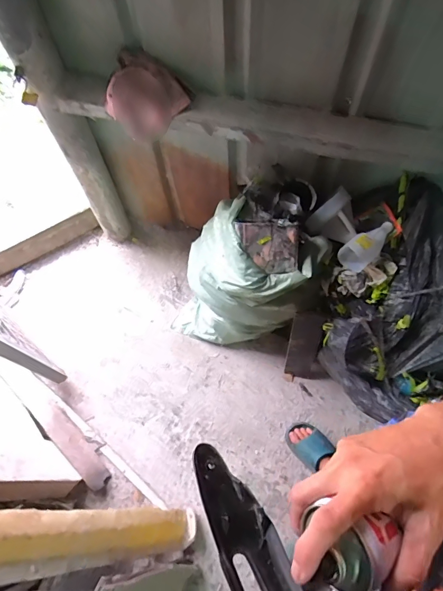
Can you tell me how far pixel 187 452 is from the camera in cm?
136.3

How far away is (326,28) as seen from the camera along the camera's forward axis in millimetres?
767

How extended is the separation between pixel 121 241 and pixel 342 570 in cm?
155.6

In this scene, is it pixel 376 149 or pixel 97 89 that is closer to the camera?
pixel 376 149

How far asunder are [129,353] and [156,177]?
69.3 cm

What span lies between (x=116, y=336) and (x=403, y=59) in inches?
50.16

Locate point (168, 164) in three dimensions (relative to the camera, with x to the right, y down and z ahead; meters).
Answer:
(-0.184, -0.458, 1.315)

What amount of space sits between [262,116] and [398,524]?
909 mm

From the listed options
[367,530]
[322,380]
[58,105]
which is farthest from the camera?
[322,380]

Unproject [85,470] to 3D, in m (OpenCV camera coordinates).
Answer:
(-0.471, 0.607, 1.305)

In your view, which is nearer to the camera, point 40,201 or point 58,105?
point 58,105

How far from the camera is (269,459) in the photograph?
1345mm

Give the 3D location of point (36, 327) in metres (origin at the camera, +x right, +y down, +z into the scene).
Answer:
(-0.761, 0.131, 1.543)

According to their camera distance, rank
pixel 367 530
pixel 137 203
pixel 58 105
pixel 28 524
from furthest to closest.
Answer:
pixel 137 203 > pixel 58 105 > pixel 28 524 > pixel 367 530

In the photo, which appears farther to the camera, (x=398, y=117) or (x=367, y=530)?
(x=398, y=117)

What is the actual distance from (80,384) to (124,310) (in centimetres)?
33.7

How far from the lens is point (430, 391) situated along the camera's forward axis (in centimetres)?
107.0

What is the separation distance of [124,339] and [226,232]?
28.09 inches

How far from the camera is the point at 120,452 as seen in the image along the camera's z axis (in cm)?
134.9

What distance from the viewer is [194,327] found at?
1.53 m

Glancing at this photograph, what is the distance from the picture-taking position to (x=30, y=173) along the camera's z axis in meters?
1.68

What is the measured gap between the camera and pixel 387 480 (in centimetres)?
27.2

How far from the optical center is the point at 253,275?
40.28 inches
